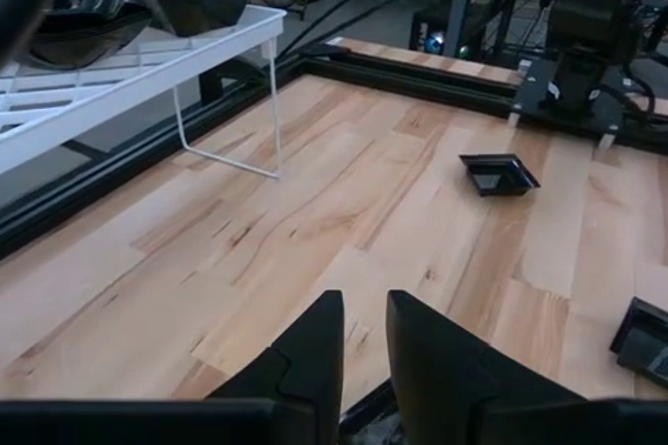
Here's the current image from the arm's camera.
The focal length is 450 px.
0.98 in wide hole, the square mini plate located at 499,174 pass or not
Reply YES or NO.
NO
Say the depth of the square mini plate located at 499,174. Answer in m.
0.445 m
